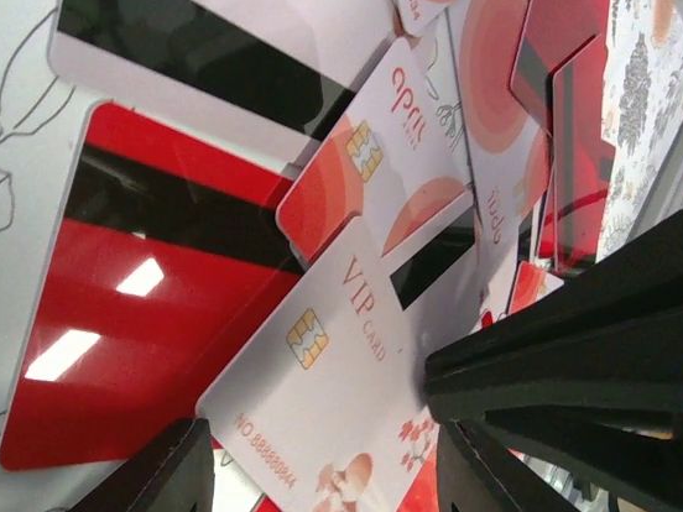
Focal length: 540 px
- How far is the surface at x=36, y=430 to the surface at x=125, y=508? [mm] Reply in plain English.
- A string stretched from the surface at x=36, y=430 to the surface at x=125, y=508 would measure 23 millimeters.
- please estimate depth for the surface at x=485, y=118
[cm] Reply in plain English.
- The camera is separated from the surface at x=485, y=118 by 16.1 centimeters.
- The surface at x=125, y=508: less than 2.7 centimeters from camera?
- no
